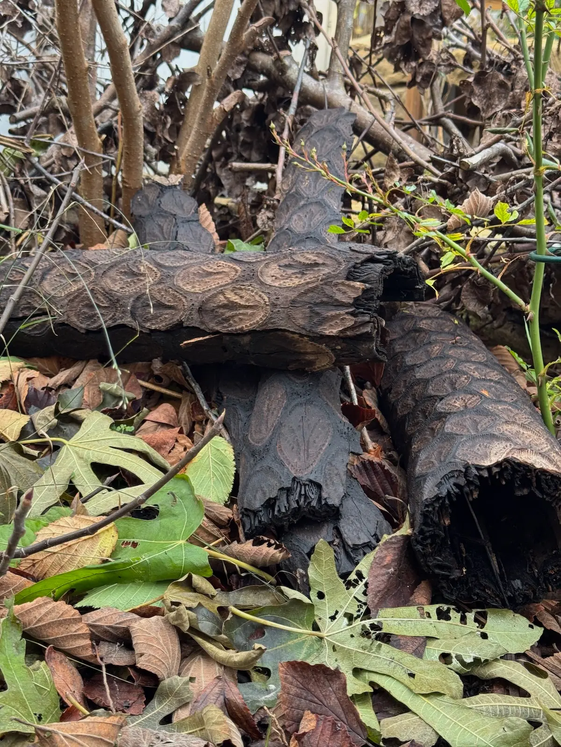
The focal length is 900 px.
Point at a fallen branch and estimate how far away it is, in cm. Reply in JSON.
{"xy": [125, 506], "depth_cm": 60.3}
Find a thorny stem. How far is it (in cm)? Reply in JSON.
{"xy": [540, 221], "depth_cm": 84.7}
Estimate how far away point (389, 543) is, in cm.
81.8
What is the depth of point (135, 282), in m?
0.990
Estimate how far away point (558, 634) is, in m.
0.834
